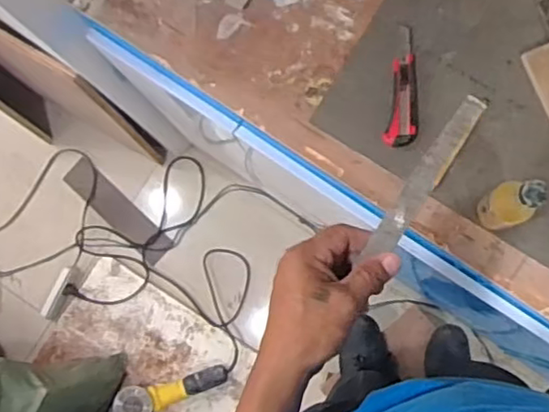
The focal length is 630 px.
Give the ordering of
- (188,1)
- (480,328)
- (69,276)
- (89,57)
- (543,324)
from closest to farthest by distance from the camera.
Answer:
(543,324)
(188,1)
(89,57)
(480,328)
(69,276)

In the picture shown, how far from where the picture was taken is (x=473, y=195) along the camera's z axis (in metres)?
0.915

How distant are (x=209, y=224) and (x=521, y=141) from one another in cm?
103.7

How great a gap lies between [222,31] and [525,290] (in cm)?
60.0

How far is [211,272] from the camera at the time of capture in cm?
176.7

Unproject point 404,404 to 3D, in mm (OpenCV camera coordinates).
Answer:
(110, 169, 515)

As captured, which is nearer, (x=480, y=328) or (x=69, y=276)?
(x=480, y=328)

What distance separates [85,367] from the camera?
158.8cm

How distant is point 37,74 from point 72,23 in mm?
691

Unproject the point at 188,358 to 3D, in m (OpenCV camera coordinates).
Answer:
(-0.233, 0.423, 1.724)

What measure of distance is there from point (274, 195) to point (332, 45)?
85.3 cm

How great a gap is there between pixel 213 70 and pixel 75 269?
3.203 ft

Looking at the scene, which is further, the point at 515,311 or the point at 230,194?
the point at 230,194

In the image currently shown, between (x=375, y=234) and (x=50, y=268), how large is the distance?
1.541 metres

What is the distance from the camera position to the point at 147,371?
1714 millimetres

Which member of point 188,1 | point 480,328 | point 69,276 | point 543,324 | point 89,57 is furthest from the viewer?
point 69,276

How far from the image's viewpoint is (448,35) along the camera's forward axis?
3.161 ft

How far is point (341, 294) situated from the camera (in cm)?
45.8

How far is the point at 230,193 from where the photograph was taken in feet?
5.893

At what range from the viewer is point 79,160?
6.061ft

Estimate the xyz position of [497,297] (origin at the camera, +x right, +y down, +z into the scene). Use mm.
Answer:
(346, 142, 942)

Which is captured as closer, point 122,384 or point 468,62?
point 468,62

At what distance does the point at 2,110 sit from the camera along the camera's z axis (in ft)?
5.705
